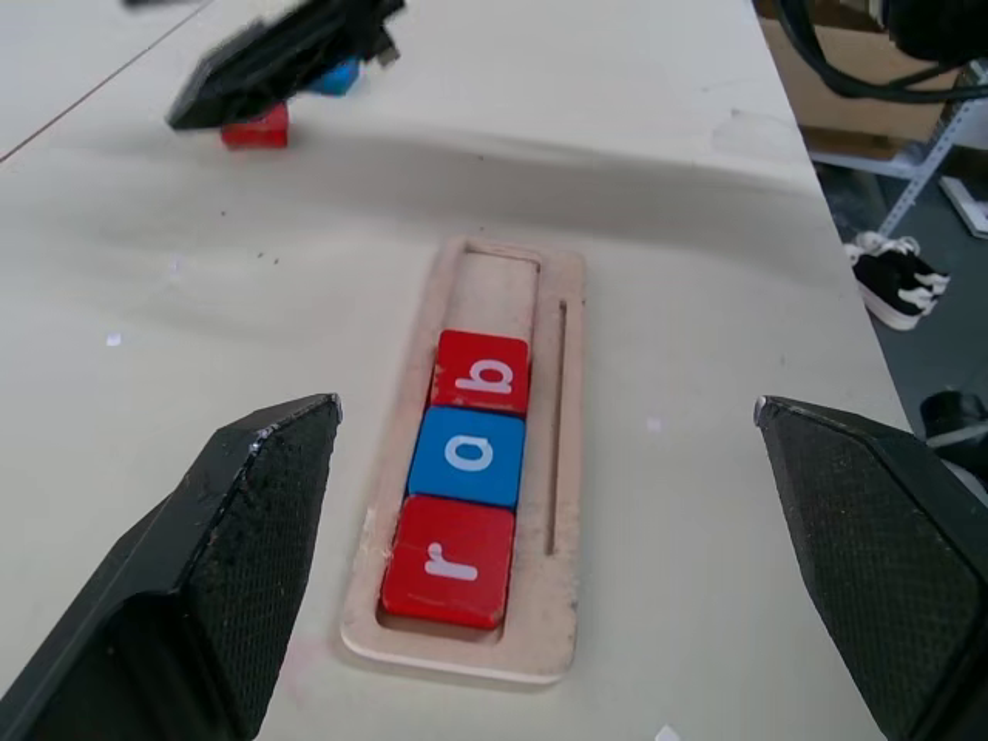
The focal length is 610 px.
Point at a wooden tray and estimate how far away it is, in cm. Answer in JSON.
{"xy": [491, 289], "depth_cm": 23.6}
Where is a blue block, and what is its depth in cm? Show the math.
Pixel: (468, 454)
Edge pixels: (418, 448), (520, 463)
Size in the image = sqrt((520 - 418)^2 + (463 - 448)^2) = 103 px
Real size ≈ 3.1 cm
Depth = focal length * real size / size in the image = 610 * 3.1 / 103 = 18.4 cm
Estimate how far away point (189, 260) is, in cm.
22.6
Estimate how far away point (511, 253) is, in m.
0.25
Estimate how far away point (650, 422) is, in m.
0.21
